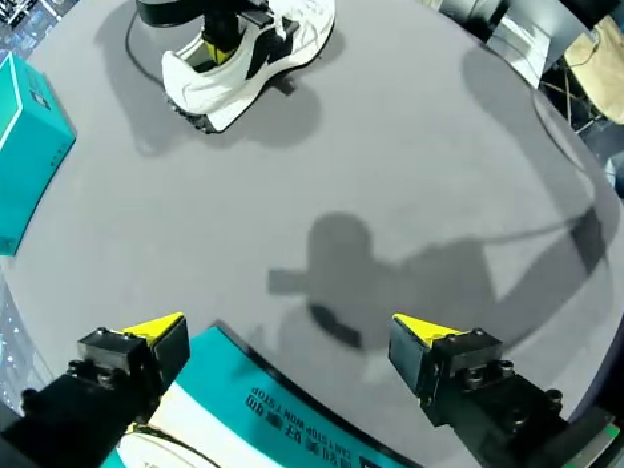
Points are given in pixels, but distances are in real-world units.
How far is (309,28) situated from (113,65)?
1.251 ft

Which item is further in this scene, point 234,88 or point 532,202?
point 532,202

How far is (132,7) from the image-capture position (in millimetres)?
383

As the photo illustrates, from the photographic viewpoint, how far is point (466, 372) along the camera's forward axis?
0.064m

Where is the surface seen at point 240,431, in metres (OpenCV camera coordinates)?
(-0.054, 0.154, 0.174)

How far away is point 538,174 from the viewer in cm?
31.9

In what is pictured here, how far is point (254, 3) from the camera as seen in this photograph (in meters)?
0.189

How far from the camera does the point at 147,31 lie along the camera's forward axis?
0.368 meters

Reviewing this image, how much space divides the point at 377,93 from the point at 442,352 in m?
0.349

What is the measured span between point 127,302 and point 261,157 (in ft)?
0.883

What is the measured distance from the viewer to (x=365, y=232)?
1.048 ft

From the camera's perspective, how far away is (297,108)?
0.338 m

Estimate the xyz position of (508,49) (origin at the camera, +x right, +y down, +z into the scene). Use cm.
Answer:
(62.7, -56.2, 57.4)

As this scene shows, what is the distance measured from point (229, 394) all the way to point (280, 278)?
0.143 meters

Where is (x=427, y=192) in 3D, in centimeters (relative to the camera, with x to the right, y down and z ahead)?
(14.2, -5.0, 32.2)

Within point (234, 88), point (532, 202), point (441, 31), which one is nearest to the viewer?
point (234, 88)

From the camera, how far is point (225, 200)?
0.328 m

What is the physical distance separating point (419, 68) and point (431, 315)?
1.119 ft

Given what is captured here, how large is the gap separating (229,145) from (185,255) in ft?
0.491

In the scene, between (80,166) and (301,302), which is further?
(80,166)

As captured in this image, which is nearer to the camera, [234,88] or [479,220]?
[234,88]

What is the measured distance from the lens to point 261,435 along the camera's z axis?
186mm

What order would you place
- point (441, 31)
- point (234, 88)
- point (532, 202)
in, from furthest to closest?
point (441, 31) → point (532, 202) → point (234, 88)
